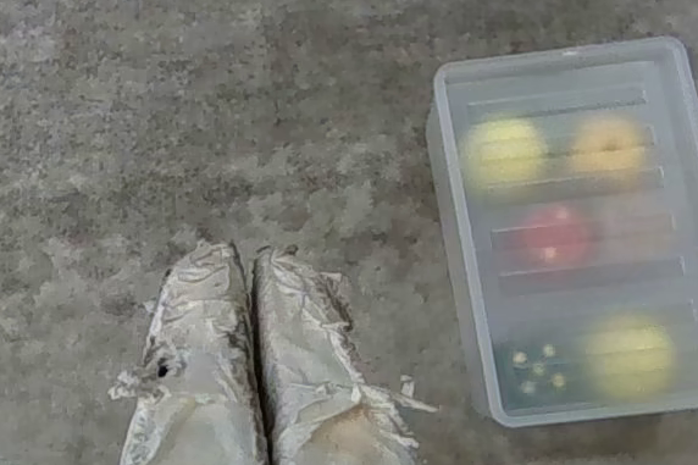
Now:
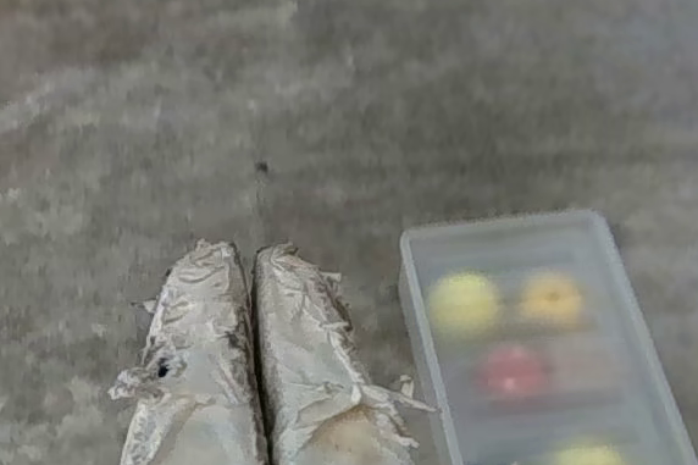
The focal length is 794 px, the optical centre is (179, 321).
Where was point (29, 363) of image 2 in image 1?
[0, 221]
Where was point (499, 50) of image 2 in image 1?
out of view
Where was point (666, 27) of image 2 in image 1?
out of view
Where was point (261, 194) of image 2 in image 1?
[267, 11]
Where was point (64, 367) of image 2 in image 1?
[39, 227]
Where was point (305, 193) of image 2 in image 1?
[320, 8]
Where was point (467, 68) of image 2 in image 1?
out of view
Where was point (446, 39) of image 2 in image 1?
out of view
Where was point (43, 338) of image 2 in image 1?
[14, 192]
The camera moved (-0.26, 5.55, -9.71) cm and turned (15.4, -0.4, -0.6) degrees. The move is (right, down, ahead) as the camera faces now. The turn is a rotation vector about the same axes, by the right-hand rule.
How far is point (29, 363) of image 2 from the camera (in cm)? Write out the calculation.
In image 1: (0, 221)
Lens distortion: small
Without the rotation = (0, 221) rotated by (-15.4, 0.4, 0.6) degrees = (5, 434)
Shift in y = 434 - 363 = 71 px
Pixels from centre = 434 - 321 = 113 px
Depth = (focal length * move down - pixels from centre * move ahead) / shift = (794 * 5.55 - 113 * (-9.71)) / 71 = (4406.7 - (-1097.23)) / 71 = 5503.93 / 71 = 77.5 cm
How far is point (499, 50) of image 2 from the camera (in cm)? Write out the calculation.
In image 1: out of view, so can't triangulate
Depth by eye ≈ 91.1 cm
